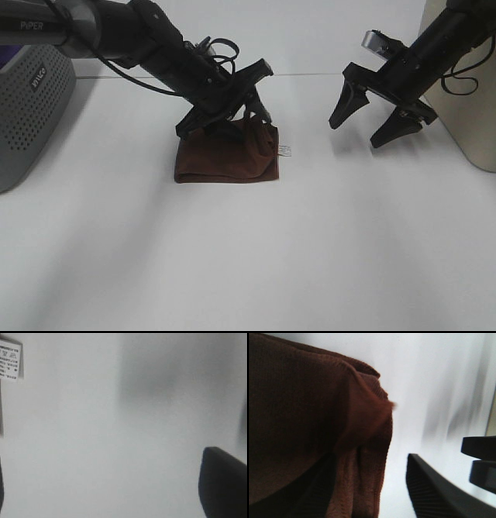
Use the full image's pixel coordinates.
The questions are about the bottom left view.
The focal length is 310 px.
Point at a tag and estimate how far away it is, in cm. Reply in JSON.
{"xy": [4, 358], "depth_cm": 20.3}
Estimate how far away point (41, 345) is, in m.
0.189
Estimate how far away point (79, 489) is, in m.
0.207
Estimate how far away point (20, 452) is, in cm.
22.8
